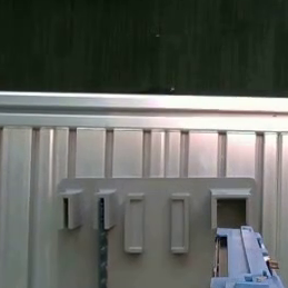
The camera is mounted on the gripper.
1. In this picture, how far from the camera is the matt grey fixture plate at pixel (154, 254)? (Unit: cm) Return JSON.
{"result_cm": 45.6}
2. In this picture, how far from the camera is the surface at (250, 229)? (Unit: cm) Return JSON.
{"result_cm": 23.8}
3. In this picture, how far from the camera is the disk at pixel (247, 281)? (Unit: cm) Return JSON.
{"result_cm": 14.9}
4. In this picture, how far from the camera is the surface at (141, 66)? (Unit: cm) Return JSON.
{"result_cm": 131.8}
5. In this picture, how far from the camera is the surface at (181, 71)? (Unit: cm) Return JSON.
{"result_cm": 129.8}
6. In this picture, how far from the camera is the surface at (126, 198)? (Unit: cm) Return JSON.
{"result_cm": 45.7}
